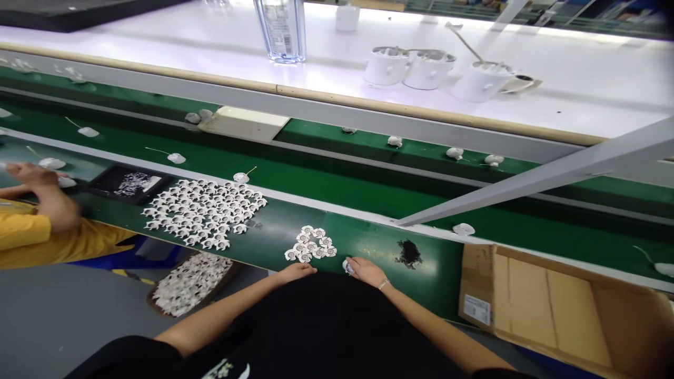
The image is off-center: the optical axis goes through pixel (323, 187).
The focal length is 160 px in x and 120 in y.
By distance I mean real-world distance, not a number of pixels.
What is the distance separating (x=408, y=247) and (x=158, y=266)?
1.611 meters

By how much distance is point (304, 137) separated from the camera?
900mm

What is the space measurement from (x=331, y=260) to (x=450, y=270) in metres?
0.405

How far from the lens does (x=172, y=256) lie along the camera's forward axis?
110.4cm

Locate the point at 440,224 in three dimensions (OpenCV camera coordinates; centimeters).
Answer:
(44.0, 18.2, 61.3)

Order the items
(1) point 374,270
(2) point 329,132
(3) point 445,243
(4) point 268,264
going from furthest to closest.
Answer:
(2) point 329,132 → (3) point 445,243 → (4) point 268,264 → (1) point 374,270

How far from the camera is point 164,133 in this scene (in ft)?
2.579

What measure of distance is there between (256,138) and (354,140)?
50.5cm

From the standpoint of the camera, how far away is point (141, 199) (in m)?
0.613

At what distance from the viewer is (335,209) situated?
2.059 ft

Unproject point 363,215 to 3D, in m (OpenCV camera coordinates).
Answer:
(0.155, 0.140, 0.619)

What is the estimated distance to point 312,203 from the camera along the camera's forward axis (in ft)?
2.075

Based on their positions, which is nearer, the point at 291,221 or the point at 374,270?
the point at 374,270

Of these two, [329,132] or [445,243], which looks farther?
[329,132]

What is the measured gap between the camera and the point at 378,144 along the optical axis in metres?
0.867

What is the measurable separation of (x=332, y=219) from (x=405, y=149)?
65.1 centimetres

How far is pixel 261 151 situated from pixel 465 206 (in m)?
0.802

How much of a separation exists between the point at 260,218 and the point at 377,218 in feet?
1.439

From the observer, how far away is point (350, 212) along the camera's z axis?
623 millimetres

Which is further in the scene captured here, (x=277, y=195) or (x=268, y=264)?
(x=277, y=195)

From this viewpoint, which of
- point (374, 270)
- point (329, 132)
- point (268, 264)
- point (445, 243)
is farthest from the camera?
point (329, 132)

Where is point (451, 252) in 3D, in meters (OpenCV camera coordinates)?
(0.451, 0.302, 0.571)

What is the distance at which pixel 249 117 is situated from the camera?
0.874 meters
